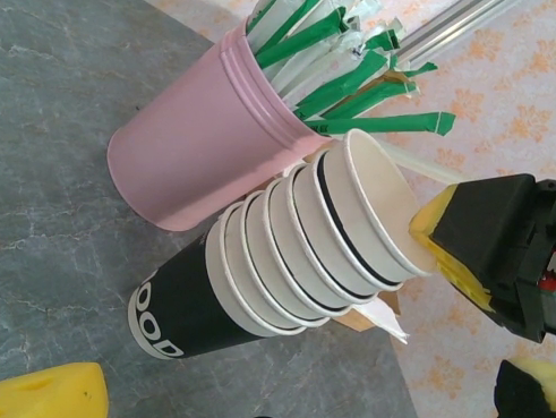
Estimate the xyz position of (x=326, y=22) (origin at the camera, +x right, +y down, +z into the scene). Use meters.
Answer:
(0.027, -0.102, 0.243)

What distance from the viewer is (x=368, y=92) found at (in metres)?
0.319

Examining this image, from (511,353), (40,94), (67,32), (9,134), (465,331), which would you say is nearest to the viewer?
(9,134)

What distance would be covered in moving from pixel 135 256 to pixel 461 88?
554 millimetres

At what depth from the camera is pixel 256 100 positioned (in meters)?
0.287

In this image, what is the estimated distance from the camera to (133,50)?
0.455m

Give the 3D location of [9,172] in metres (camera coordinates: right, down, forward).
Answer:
(-0.174, -0.023, 0.292)

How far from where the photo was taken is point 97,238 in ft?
1.055

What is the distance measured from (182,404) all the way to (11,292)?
136mm

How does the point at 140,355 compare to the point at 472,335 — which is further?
the point at 472,335

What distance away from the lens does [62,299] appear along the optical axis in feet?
0.923

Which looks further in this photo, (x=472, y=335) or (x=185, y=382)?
(x=472, y=335)

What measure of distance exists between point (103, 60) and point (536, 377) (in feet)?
1.402

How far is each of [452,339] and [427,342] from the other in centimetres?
3.7

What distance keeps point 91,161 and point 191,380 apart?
0.184 meters

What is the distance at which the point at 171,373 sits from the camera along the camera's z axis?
1.042 feet

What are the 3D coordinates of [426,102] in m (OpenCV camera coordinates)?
(0.236, -0.169, 0.703)

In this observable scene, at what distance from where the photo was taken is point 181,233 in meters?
0.390

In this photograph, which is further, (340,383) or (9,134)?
(340,383)

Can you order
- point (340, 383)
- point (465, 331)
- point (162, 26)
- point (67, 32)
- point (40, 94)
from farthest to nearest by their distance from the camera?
point (465, 331) > point (162, 26) > point (340, 383) > point (67, 32) > point (40, 94)

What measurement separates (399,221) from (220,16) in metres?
0.452

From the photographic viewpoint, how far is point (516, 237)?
0.681 feet

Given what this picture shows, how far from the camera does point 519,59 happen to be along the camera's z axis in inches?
24.63
